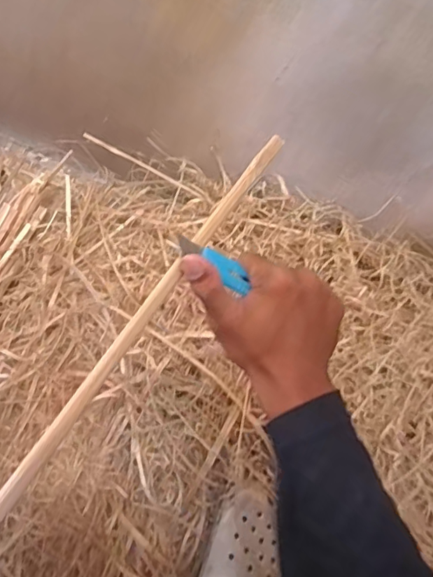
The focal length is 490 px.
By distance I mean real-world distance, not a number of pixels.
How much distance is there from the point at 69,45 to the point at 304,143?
1.541ft

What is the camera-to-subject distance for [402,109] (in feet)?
2.38

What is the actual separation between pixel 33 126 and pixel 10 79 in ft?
0.40

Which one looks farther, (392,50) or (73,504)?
(73,504)

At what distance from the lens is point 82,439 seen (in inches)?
30.82

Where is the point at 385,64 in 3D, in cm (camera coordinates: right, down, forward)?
(23.5, -31.4, 66.9)

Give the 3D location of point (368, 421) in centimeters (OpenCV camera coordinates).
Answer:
(22.9, 19.5, 83.8)

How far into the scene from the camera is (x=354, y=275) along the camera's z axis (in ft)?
3.02

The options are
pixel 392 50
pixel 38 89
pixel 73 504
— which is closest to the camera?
pixel 392 50

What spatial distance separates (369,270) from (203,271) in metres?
0.67

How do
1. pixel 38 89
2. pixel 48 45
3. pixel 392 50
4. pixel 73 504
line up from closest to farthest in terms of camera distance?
1. pixel 392 50
2. pixel 73 504
3. pixel 48 45
4. pixel 38 89

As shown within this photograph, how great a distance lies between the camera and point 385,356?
2.844ft

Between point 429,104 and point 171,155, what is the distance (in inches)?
17.70

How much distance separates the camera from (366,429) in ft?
2.75

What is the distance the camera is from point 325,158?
33.70 inches

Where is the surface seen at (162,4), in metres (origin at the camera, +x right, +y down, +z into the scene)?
(-0.081, -0.436, 0.680)

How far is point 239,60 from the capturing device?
2.390 feet

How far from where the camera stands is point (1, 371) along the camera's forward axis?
0.81 meters

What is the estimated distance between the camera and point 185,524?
0.75 m

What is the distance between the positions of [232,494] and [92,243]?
1.579 feet

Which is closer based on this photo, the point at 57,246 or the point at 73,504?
the point at 73,504

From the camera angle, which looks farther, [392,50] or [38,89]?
[38,89]

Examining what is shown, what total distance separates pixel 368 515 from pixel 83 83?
0.85m
